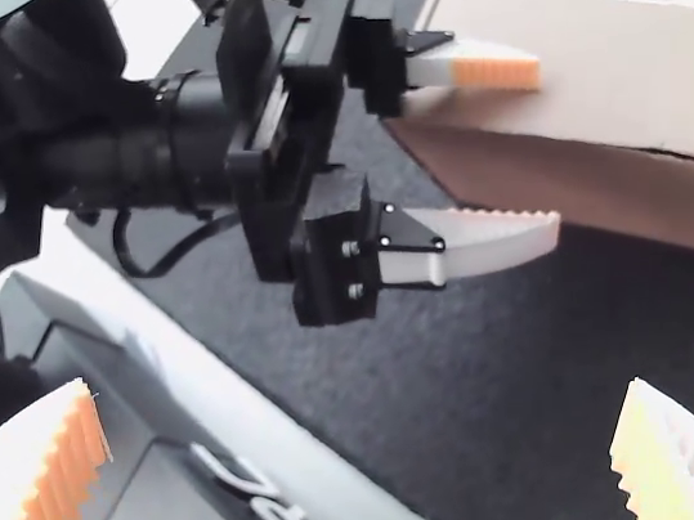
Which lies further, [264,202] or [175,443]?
[175,443]

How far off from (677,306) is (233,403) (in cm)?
27.3

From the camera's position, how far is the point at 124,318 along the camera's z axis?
0.54 metres

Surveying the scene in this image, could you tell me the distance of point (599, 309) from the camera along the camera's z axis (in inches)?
13.17

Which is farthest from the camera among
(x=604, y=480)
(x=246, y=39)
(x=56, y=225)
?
(x=56, y=225)

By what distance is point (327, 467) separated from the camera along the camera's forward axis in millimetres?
381

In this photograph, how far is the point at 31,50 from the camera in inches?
8.13

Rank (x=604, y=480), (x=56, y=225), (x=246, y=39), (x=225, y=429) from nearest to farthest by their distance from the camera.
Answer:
1. (x=246, y=39)
2. (x=604, y=480)
3. (x=225, y=429)
4. (x=56, y=225)

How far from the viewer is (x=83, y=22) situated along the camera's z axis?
0.22 meters

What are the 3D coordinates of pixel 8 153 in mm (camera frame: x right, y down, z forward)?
(-135, -44, 250)

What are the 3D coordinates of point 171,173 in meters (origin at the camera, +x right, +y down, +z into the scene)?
(-0.066, -0.033, 0.259)

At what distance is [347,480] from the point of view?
371mm

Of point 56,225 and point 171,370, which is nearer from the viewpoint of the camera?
point 171,370

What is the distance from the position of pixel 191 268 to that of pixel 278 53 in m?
0.30

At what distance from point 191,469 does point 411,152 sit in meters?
0.20

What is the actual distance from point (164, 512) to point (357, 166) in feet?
0.82

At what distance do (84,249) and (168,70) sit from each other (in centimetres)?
19.4

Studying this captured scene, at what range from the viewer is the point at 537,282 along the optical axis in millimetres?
360

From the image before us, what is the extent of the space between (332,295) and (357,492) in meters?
0.17

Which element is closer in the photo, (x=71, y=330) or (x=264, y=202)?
(x=264, y=202)

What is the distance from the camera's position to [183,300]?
504 mm

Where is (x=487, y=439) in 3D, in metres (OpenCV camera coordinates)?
(0.070, 0.089, 0.338)

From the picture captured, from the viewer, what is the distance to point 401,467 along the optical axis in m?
0.36
